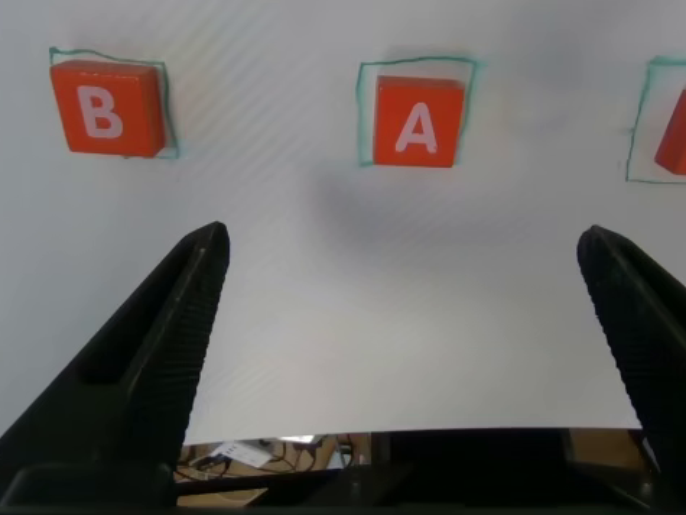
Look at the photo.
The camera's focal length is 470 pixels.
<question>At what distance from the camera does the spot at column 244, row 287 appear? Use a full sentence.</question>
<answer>The camera is separated from the spot at column 244, row 287 by 22.0 cm.</answer>
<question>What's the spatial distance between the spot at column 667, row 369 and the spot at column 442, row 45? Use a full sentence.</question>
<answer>The spot at column 667, row 369 and the spot at column 442, row 45 sit about 12.7 cm from each other.</answer>
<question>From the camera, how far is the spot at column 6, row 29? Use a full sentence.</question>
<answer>The range from the camera to the spot at column 6, row 29 is 16.3 cm.</answer>
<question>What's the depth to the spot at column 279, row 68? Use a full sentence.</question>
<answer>Judging by eye, the spot at column 279, row 68 is 16.8 cm from the camera.</answer>
